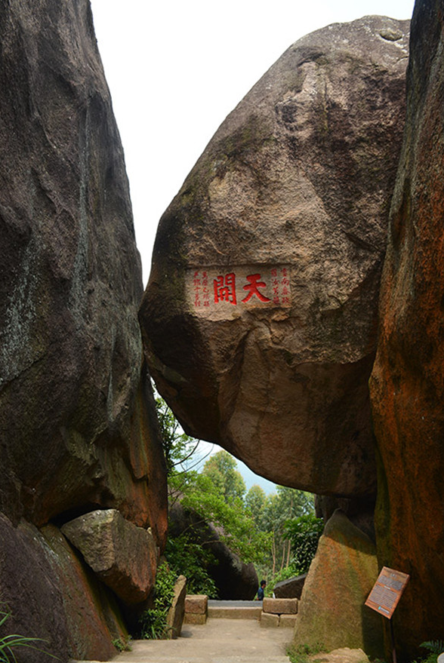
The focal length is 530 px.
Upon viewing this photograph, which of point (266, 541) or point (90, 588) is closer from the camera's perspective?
point (90, 588)

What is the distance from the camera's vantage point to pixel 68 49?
18.5 ft

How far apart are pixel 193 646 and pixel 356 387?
398cm

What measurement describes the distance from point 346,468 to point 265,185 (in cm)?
417

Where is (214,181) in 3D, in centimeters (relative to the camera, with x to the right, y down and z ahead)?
(-11, -206, 727)

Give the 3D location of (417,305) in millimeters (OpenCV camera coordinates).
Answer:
(1630, -221, 4427)

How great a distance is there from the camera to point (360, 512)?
8.05m

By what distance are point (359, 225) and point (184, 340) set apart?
2759mm

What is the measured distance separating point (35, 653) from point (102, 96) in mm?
6233

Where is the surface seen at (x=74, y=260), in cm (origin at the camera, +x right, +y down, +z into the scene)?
(-155, -74, 555)

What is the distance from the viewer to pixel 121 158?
833cm

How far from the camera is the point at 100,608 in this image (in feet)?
19.9

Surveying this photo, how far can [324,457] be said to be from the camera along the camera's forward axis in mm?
7678

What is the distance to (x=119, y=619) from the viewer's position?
21.7 ft

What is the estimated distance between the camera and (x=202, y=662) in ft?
15.1

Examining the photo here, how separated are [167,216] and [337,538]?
5.00m

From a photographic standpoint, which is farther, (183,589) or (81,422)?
(183,589)

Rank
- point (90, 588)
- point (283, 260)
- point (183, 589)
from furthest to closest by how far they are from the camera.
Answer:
point (183, 589)
point (283, 260)
point (90, 588)

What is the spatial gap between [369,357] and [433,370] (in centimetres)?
276

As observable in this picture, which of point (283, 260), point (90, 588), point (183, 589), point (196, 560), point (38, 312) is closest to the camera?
point (38, 312)

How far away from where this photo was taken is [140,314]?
7.47 metres

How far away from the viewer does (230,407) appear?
25.4 ft

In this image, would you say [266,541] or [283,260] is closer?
[283,260]
